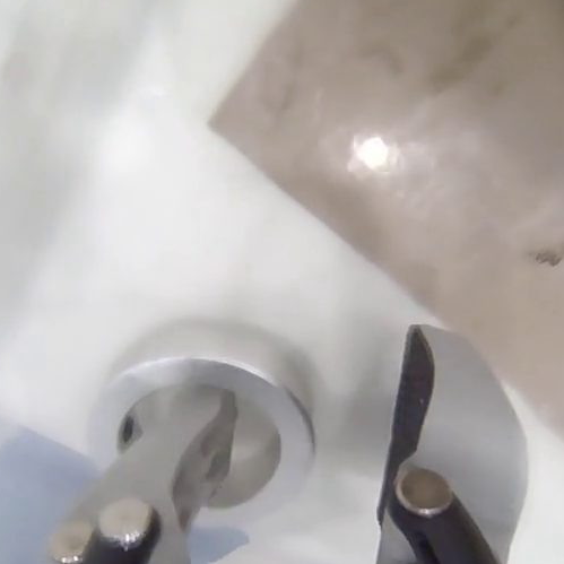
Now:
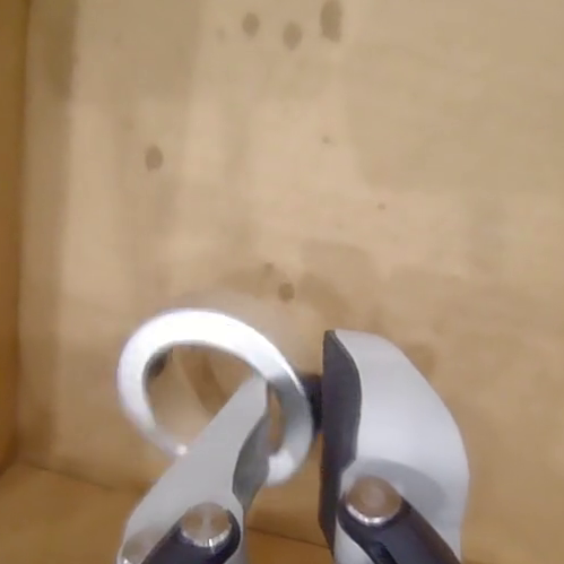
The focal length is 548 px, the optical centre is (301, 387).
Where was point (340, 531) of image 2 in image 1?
on the gripper
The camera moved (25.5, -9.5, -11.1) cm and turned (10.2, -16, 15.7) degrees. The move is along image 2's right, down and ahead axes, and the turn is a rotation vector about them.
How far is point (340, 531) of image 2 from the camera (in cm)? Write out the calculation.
Same point in image 1: it moves with the camera, so can't triangulate
Depth by eye ≈ 9.0 cm
